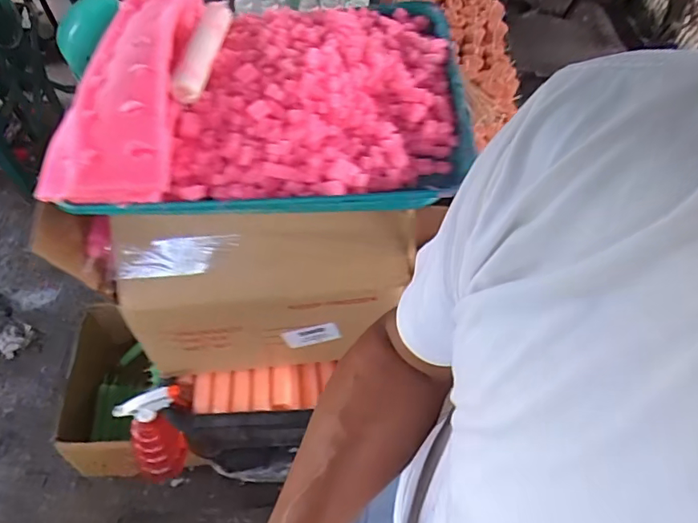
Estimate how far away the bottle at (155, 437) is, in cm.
78.2
